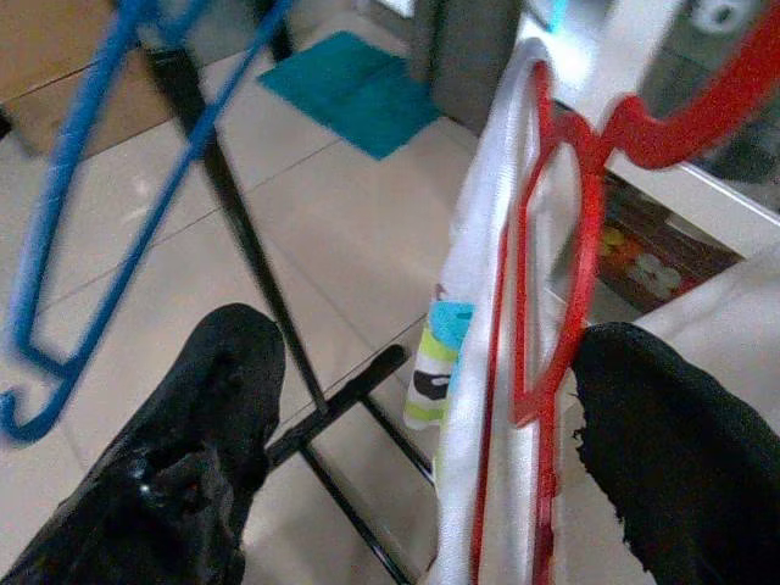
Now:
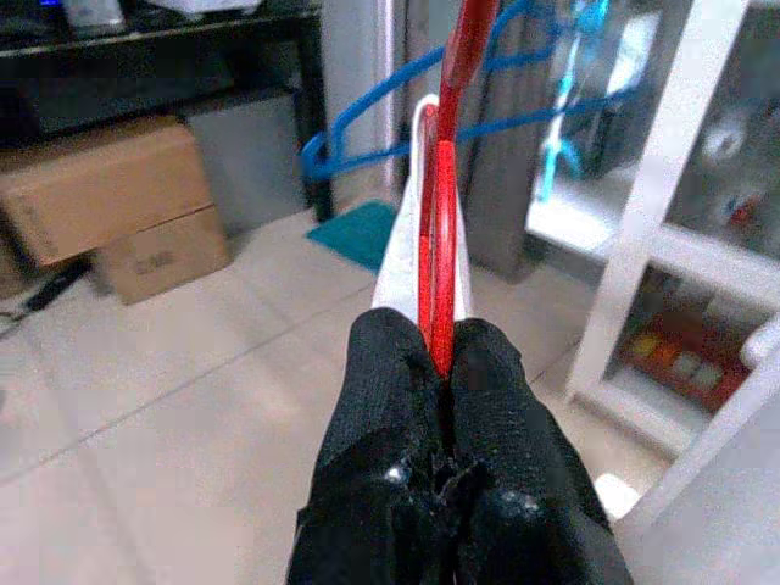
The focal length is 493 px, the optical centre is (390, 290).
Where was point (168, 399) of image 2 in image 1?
[105, 279]
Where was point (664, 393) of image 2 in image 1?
[613, 297]
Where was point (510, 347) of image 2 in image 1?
on the gripper
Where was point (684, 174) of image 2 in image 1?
[657, 61]
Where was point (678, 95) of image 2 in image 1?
out of view
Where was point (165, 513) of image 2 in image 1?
[103, 397]
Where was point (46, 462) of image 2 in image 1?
out of view
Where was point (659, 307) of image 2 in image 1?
[622, 208]
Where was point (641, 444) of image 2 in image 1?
hidden
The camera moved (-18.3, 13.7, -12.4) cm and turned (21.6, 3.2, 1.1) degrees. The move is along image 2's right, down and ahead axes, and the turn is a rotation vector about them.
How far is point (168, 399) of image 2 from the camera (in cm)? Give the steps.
Match in image 1: (105, 279)
Lens distortion: small
Corrected for the turn = (105, 279) rotated by (-21.6, -3.2, -1.1) degrees = (47, 482)
Shift in x = 47 - 168 = -121 px
Pixels from centre = 47 - 390 = -343 px
Depth = (focal length · move right - pixels from centre · move ahead) / shift = (493 · (-18.3) - (-343) · (-12.4)) / (-121) = (-9021.9 - 4253.2) / (-121) = -13275.1 / (-121) = 109.7 cm
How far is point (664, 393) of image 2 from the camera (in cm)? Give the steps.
Match in image 1: (613, 297)
Lens distortion: small
Corrected for the turn = (613, 297) rotated by (-21.6, -3.2, -1.1) degrees = (598, 486)
Shift in y = 486 - 393 = 93 px
Pixels from centre = 486 - 290 = 196 px
Depth = (focal length · move down - pixels from centre · move ahead) / shift = (493 · 13.7 - 196 · (-12.4)) / 93 = (6754.1 - (-2430.4)) / 93 = 9184.5 / 93 = 98.8 cm
